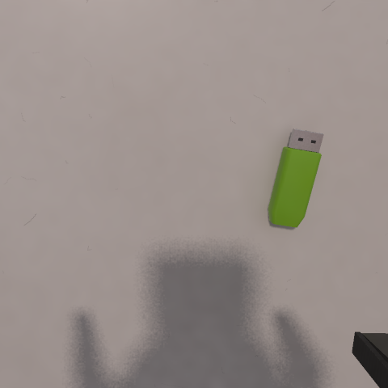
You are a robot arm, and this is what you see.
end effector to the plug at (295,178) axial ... 9.7 cm.
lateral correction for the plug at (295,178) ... Right.
